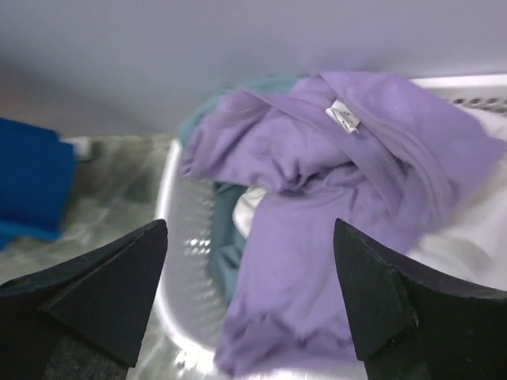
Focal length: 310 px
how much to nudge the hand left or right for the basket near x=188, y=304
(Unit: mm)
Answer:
Left 64 mm.
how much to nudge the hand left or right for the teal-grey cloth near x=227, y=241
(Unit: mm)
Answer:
Left 30 mm.
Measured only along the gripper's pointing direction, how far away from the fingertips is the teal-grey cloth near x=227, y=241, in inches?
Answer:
Around 3.6 in.
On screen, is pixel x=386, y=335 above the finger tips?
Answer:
No.
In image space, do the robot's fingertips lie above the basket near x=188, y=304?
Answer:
Yes.
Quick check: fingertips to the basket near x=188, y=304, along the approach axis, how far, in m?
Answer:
Around 0.025 m.
